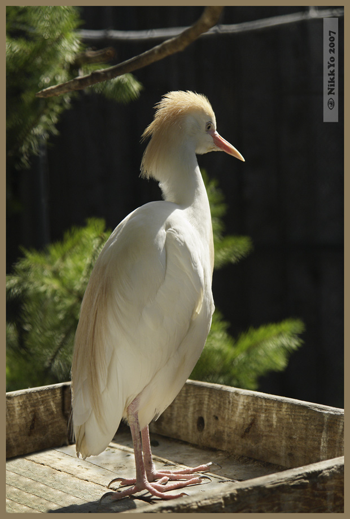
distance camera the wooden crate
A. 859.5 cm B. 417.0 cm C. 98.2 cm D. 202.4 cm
C. 98.2 cm
